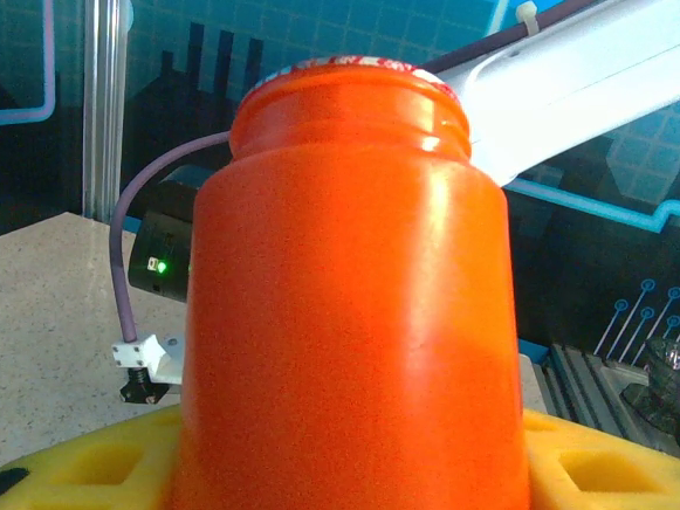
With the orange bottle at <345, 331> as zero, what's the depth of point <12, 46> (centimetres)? 47.1 centimeters
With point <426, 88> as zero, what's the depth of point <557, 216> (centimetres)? 53.6 centimeters
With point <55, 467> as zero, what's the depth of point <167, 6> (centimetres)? 54.8 centimeters
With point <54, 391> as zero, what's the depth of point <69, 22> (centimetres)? 20.5 centimeters
